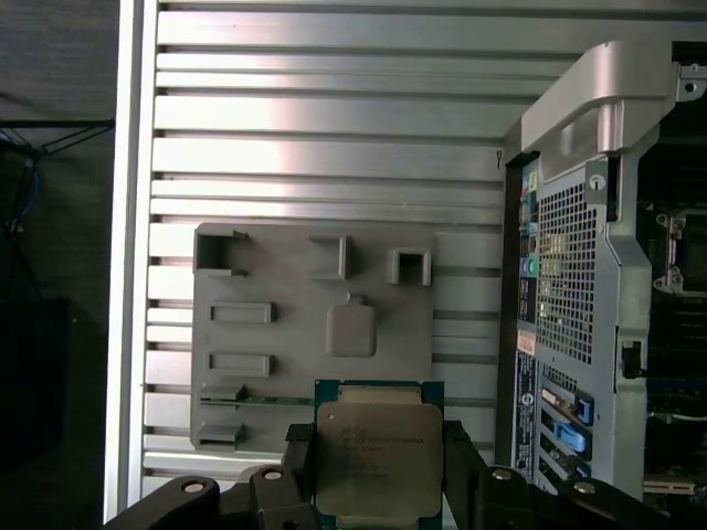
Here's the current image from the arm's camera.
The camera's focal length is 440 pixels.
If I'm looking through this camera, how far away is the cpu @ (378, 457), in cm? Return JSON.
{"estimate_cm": 14.7}

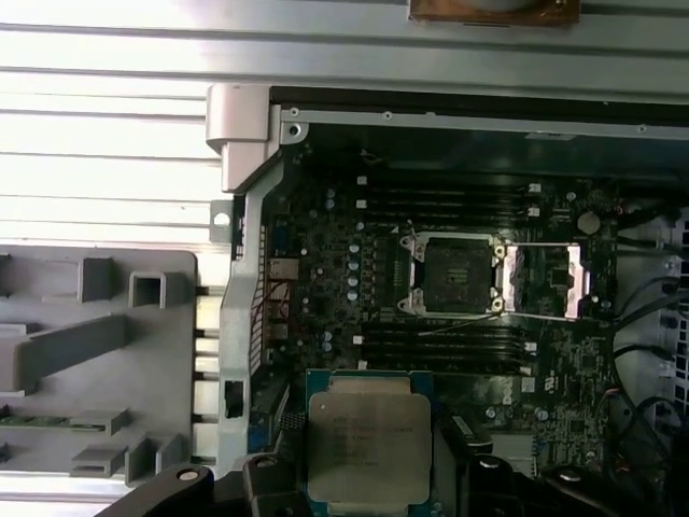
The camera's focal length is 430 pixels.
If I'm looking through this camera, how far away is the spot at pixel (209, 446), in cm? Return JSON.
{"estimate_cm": 39.7}

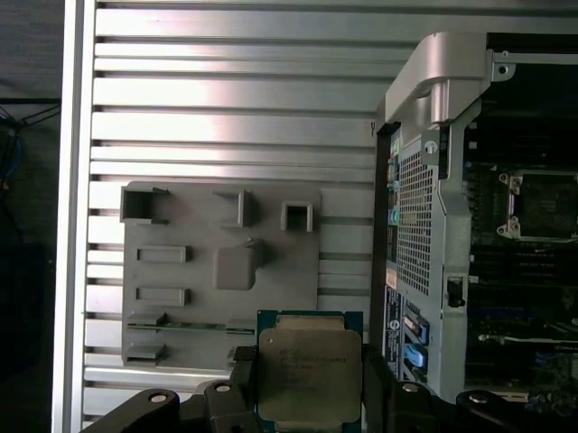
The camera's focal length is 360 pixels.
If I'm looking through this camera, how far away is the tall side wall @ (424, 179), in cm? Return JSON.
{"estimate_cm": 27.1}

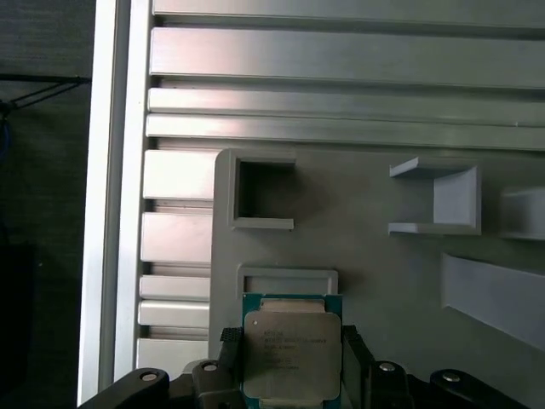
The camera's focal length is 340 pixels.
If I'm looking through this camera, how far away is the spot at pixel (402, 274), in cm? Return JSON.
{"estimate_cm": 20.5}

